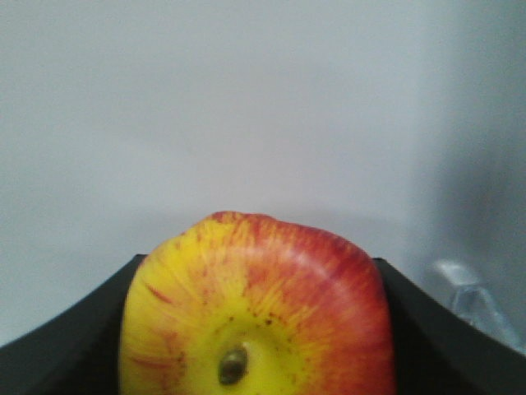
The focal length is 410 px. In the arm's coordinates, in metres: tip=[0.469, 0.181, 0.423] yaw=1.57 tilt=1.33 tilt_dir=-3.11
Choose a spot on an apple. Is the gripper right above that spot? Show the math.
Apple: pixel (263, 272)
Going straight down, the gripper lands at: (262, 287)
Offset right in the image ≈ 0.003 m
Offset up in the image ≈ -0.019 m (as if seen from straight overhead; perspective puts the point's pixel above the landing spot)
Image right, in the arm's axes = (cos(yaw), sin(yaw)) = (cos(1.57), sin(1.57)) = (0.001, 1.000)
Image up, in the arm's axes = (-sin(yaw), cos(yaw)) = (-1.000, 0.001)
Move = offset right × image right + offset up × image up = 0.003 × (0.001, 1.000) + (-0.019) × (-1.000, 0.001) = (0.019, 0.003) m
Target = tip + move = (0.469, 0.181) + (0.019, 0.003) = (0.488, 0.184) m
Length of the move = √(0.019² + 0.003²) = 0.019 m
Lined up (within 0.02 m)? 0.019 < 0.02, so yes
